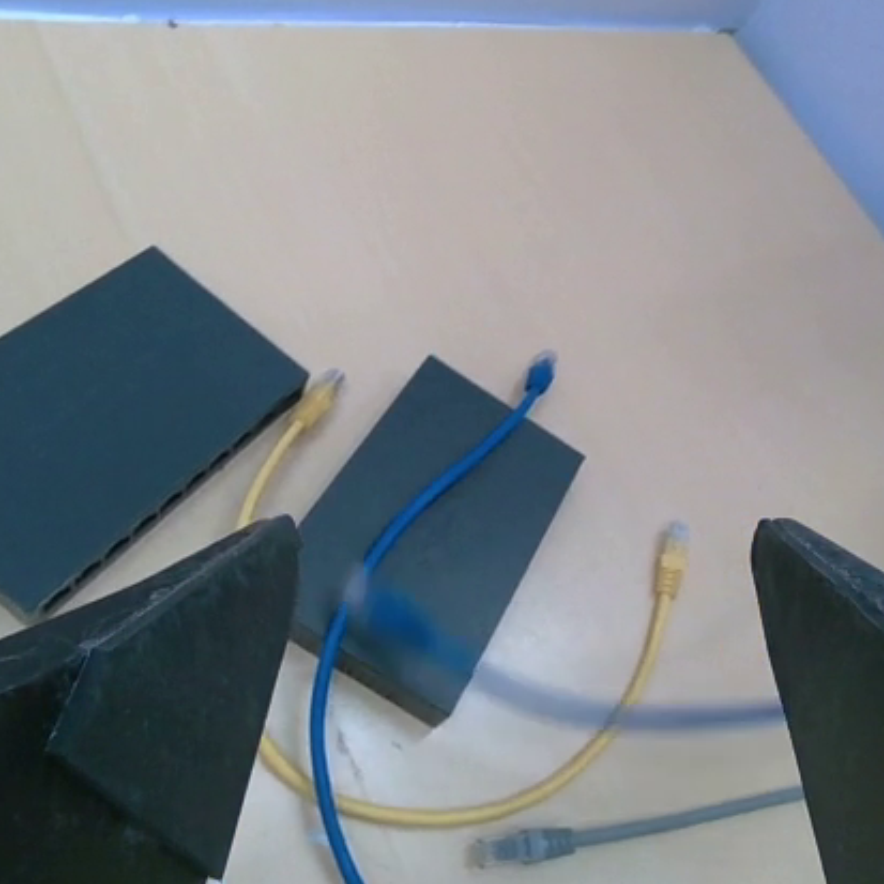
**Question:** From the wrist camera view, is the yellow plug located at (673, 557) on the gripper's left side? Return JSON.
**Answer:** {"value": false}

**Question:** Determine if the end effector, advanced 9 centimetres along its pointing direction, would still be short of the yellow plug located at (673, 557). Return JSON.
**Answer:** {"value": true}

